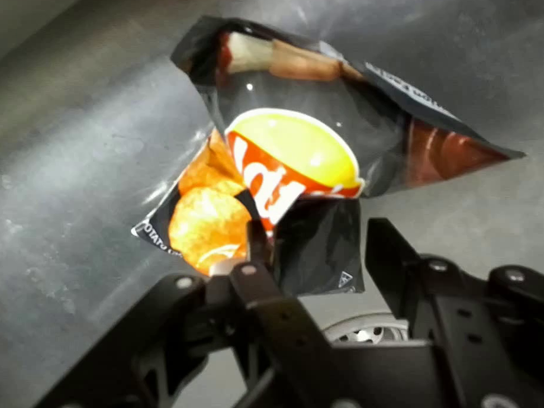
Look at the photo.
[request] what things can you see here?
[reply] a crumpled chip bag, a metal sink with a drain, and a black gripper.
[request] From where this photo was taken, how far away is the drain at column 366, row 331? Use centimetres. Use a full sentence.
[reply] The drain at column 366, row 331 lies at roughly 28.2 cm from the camera.
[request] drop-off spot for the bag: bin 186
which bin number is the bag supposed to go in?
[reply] bin 186
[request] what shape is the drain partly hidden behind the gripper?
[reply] it's round.
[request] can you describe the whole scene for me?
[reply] a black robotic gripper is reaching down toward a crumpled, mostly black chip bag with a red and yellow logo and pictures of chips on it. the bag is lying on a grey metal surface that looks like the bottom of a sink, with a round drain partly visible behind the gripper.
